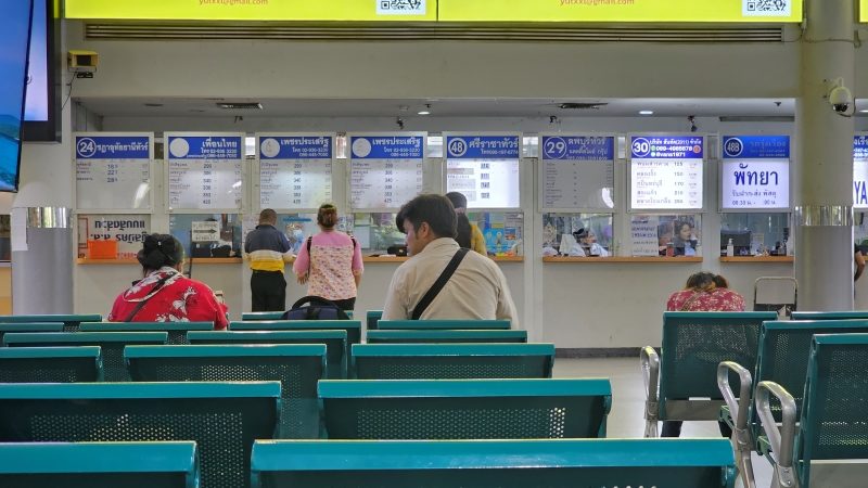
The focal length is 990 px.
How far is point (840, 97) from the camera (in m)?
8.859
